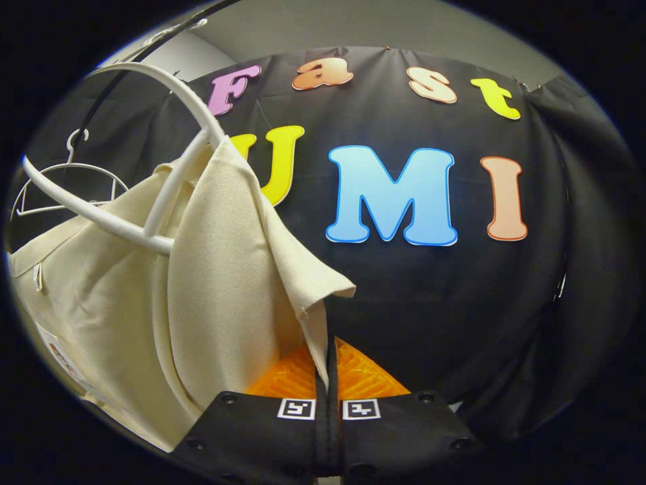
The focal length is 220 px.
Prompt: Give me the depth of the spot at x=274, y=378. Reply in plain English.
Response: The spot at x=274, y=378 has a depth from the camera of 9.1 cm.

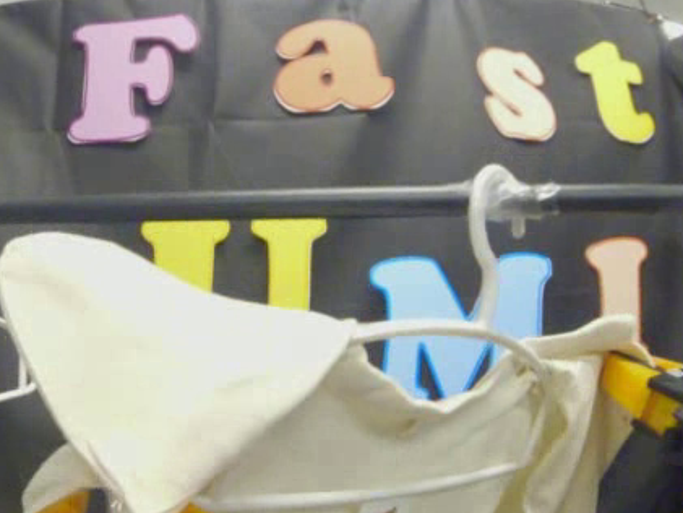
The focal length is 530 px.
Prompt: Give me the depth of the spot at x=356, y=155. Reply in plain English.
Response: The spot at x=356, y=155 has a depth from the camera of 94.7 cm.

